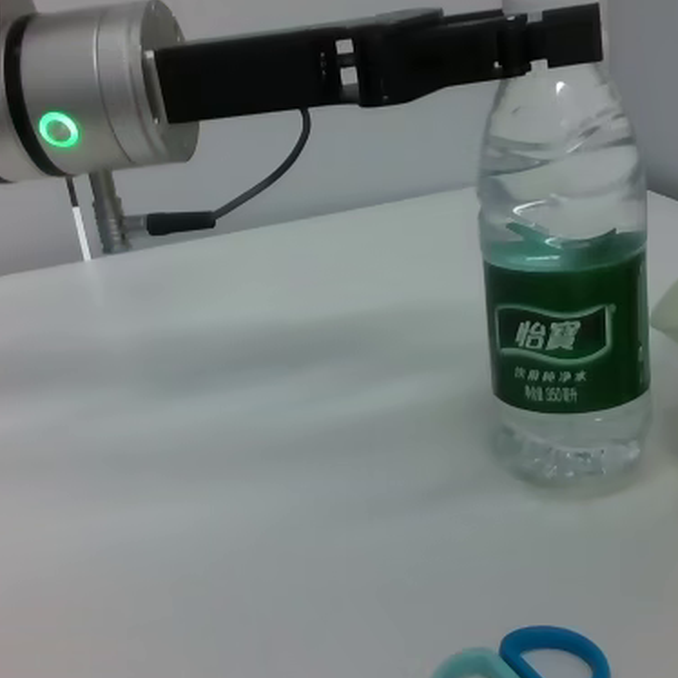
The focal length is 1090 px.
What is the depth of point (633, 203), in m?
0.384
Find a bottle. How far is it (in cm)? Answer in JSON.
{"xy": [562, 182], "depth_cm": 37.2}
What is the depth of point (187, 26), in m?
0.729
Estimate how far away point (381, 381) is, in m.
0.521
